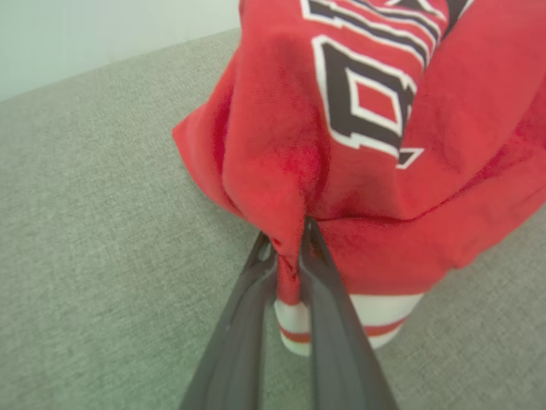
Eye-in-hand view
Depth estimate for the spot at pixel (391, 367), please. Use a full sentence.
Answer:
From the viewpoint of this photo, the spot at pixel (391, 367) is 0.099 meters away.
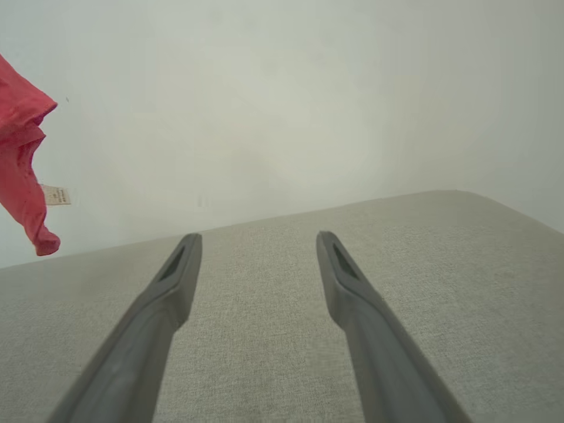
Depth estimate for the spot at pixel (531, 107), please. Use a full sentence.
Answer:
From the viewpoint of this photo, the spot at pixel (531, 107) is 0.576 meters away.
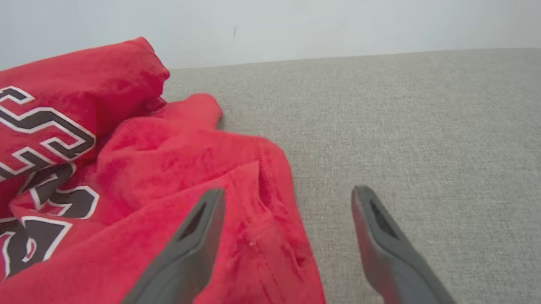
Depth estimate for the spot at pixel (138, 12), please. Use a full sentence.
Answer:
From the viewpoint of this photo, the spot at pixel (138, 12) is 0.579 meters away.
